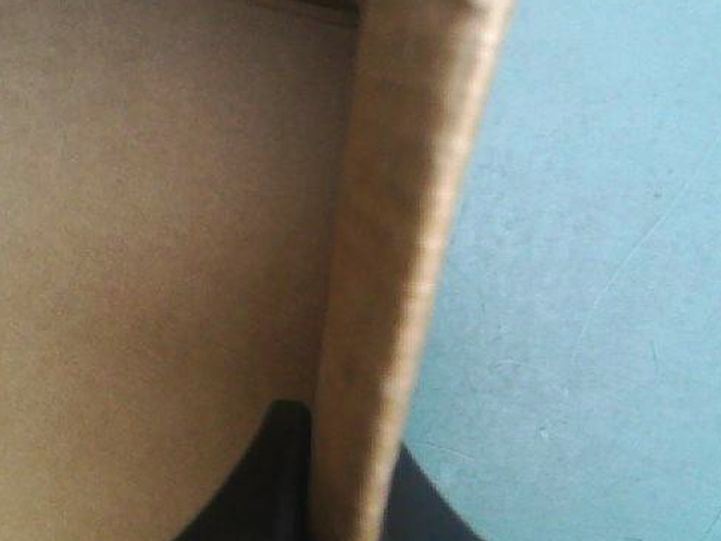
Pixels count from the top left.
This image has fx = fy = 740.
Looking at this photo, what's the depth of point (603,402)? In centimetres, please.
Approximately 26.7 centimetres.

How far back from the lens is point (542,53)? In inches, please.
Approximately 10.3 inches.

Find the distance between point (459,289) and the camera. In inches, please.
Approximately 10.4 inches.

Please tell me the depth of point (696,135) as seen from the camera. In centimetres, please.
Approximately 26.5 centimetres.

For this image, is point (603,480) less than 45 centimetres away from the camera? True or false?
True.

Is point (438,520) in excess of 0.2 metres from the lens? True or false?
False.

